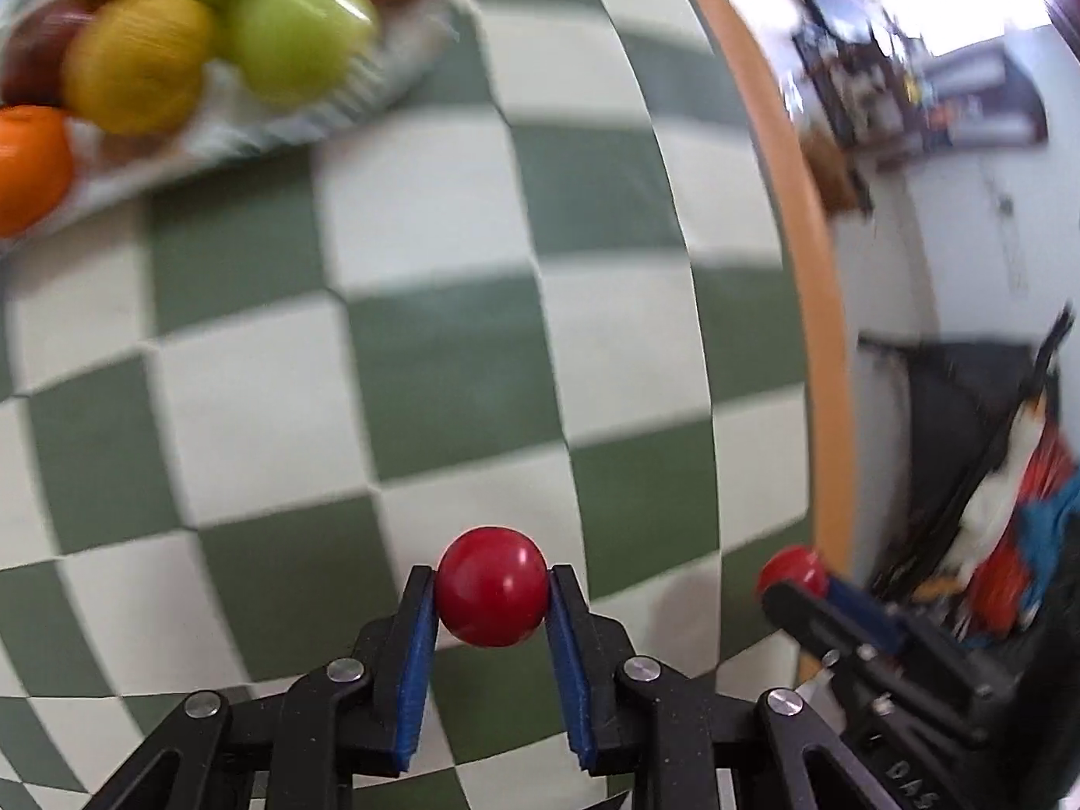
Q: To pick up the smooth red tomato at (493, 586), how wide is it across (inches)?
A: Width-wise, the smooth red tomato at (493, 586) comes in at 1.1 inches.
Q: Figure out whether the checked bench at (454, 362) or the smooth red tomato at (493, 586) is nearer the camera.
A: Of the smooth red tomato at (493, 586) and the checked bench at (454, 362), the one in front from the camera's view is the smooth red tomato.
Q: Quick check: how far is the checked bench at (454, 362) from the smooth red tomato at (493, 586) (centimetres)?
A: The checked bench at (454, 362) and the smooth red tomato at (493, 586) sit about 11.1 centimetres from each other.
